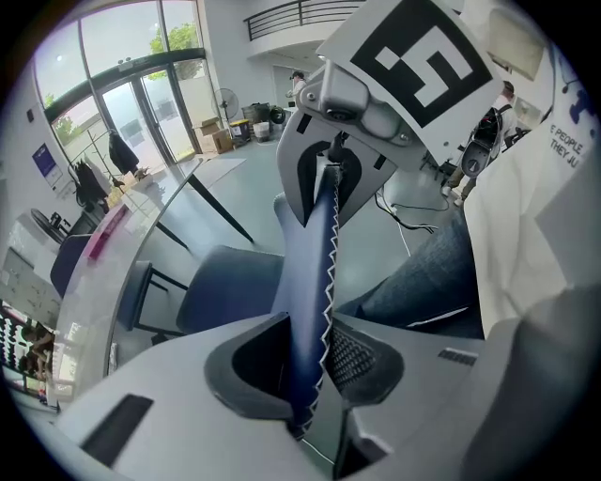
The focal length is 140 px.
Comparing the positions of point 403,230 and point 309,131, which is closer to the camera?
point 309,131

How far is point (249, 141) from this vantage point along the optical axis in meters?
3.091

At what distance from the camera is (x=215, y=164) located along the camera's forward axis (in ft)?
7.532

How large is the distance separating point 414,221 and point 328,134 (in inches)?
62.61

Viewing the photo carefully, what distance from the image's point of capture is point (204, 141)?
2542 millimetres

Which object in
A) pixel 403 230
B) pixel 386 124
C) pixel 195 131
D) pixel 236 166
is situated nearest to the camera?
pixel 386 124

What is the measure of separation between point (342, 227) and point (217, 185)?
5.896ft

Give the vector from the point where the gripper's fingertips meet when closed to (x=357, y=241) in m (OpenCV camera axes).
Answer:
(0.448, -0.071, 0.990)

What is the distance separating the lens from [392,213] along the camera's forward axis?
1255 mm

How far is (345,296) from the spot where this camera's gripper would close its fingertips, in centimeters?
86.2

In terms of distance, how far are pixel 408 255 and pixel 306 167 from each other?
124.6 centimetres

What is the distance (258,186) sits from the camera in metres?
1.656

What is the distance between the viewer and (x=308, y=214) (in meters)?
0.146

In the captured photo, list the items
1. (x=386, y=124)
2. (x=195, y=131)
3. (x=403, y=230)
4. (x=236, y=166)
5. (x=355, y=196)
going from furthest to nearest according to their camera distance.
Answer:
1. (x=195, y=131)
2. (x=236, y=166)
3. (x=403, y=230)
4. (x=355, y=196)
5. (x=386, y=124)

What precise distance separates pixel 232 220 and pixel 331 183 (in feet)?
2.849

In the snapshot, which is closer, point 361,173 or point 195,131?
point 361,173

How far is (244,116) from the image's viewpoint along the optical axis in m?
2.953

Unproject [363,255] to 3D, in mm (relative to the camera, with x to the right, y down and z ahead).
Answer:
(481, 83, 1029)

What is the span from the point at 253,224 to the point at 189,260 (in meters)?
0.673

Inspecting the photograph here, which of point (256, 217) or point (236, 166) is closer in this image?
point (256, 217)

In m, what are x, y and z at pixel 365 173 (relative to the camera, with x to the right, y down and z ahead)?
(0.054, -0.059, 0.105)

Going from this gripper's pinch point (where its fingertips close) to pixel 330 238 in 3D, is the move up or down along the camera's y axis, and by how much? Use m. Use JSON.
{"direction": "up", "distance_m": 0.058}

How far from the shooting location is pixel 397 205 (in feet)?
4.401

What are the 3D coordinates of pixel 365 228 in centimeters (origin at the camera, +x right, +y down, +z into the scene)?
(56.7, -13.4, 117.2)

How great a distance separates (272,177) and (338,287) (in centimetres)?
159.4

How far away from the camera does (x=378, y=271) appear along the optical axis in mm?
943

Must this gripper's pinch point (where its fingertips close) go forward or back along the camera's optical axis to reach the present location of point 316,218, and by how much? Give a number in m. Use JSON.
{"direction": "forward", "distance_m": 0.021}
